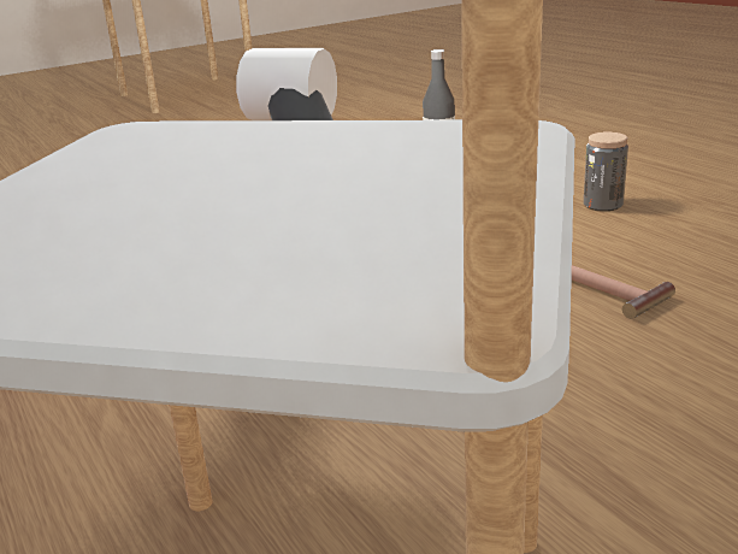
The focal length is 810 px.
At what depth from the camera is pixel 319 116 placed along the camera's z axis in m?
1.125

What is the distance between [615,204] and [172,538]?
1194 mm

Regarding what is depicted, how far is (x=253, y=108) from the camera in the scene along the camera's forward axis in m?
1.186

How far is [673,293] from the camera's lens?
1358mm

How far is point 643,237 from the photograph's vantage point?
1.602 meters

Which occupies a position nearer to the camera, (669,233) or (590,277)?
(590,277)

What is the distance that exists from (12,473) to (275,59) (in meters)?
0.665

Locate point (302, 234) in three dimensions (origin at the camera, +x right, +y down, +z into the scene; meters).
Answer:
(-0.040, -0.026, 0.491)

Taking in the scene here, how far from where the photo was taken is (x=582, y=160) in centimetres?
206.0

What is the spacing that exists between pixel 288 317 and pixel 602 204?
144.6 centimetres

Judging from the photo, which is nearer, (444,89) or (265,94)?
(265,94)

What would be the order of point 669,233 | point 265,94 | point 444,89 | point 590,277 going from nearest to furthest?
point 265,94
point 590,277
point 669,233
point 444,89

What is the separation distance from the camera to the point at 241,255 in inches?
18.38

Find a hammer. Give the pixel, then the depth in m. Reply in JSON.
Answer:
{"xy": [625, 292], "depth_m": 1.357}

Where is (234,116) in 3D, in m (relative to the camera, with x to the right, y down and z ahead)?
(-0.453, -0.539, 2.721)

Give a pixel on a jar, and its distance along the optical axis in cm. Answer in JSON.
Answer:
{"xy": [606, 171], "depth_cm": 169.7}

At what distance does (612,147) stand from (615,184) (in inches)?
3.20

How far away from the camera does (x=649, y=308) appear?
132.5cm

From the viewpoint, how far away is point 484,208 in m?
0.307
